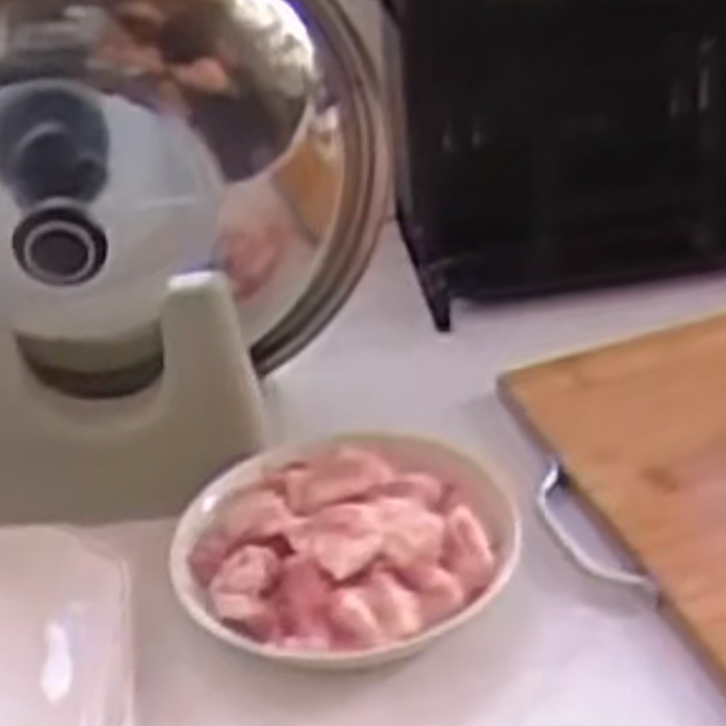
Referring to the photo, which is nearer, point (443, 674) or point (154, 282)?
point (443, 674)

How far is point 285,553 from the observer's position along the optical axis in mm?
797

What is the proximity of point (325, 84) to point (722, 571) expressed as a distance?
1.150 ft

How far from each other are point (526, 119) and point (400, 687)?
16.84 inches

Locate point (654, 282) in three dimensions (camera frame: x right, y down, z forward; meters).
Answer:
(0.184, -0.051, 0.996)

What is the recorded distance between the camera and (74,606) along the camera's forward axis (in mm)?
787

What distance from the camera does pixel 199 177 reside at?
90.6cm

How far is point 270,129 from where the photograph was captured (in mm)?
895

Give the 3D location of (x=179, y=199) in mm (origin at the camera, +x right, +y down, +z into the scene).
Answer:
(-107, -96, 921)

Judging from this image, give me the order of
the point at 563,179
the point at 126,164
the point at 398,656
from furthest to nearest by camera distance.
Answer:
1. the point at 563,179
2. the point at 126,164
3. the point at 398,656

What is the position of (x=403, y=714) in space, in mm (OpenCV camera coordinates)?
(19, 166, 745)

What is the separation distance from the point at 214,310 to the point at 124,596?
0.17 meters

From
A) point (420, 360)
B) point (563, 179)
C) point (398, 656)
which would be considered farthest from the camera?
point (563, 179)

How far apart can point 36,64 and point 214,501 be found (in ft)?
0.82

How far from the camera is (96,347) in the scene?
0.89 meters

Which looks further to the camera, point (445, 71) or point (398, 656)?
point (445, 71)

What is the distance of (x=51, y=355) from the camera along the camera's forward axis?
2.881 feet

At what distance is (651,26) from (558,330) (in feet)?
0.67

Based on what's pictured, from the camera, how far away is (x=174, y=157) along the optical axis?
0.88 meters

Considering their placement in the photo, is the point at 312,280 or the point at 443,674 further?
the point at 312,280

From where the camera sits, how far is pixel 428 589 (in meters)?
0.78

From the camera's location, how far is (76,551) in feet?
2.65

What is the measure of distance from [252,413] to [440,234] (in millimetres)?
207
